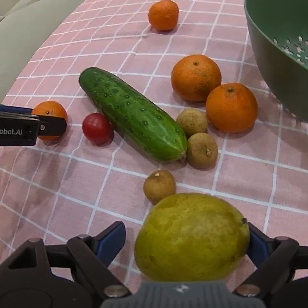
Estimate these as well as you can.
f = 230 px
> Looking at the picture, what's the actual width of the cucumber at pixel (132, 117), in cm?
About 3.9 centimetres.
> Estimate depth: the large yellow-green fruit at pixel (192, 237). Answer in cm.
9.7 centimetres from the camera.
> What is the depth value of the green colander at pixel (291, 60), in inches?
4.6 inches, roughly.
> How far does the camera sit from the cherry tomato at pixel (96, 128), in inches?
Close to 7.7 inches.
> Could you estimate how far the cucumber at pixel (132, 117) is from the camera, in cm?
It's about 17.2 centimetres away.
